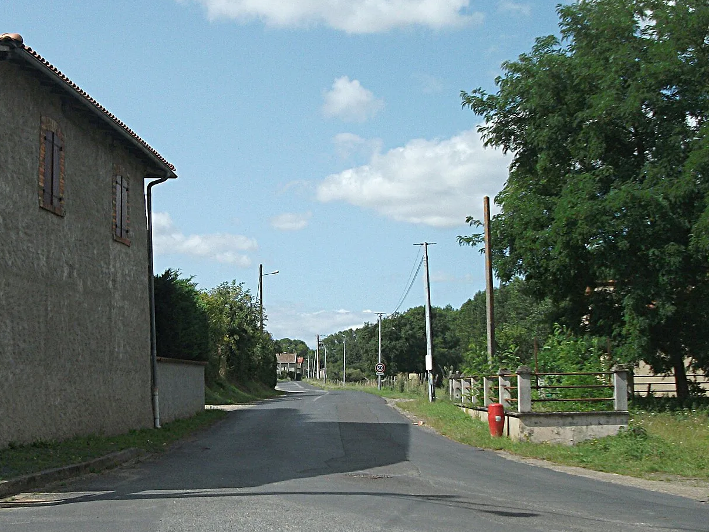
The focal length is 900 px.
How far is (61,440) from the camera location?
16.3m

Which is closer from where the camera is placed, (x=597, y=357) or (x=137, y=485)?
(x=137, y=485)

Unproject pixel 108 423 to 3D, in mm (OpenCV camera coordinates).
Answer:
(-5423, 3476, 19303)

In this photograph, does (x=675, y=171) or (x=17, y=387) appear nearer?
(x=17, y=387)

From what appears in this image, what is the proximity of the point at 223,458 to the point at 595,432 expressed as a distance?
9287 mm

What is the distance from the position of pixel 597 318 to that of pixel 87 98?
1878cm

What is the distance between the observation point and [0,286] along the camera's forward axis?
14.3 metres

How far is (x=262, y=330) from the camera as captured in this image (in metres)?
60.4

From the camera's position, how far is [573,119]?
29735 millimetres

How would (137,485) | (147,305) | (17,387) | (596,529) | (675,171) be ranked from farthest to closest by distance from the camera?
1. (675,171)
2. (147,305)
3. (17,387)
4. (137,485)
5. (596,529)

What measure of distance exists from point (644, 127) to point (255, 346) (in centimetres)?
3388

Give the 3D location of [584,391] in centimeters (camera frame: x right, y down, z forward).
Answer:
(532, 295, 2157)

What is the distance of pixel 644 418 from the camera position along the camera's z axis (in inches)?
917

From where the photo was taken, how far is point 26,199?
15.4 m

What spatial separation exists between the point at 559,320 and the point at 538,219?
4.08 meters

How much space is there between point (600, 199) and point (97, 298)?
15.6 metres

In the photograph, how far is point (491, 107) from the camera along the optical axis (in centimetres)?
3187

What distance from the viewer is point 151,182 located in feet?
78.0

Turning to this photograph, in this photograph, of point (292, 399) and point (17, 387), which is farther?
point (292, 399)

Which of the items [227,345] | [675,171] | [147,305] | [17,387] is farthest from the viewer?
[227,345]

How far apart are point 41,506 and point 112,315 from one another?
11.1m

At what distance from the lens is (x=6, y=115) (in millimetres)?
14809

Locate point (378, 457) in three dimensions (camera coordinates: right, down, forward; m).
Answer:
(0.42, 3.46, 16.22)
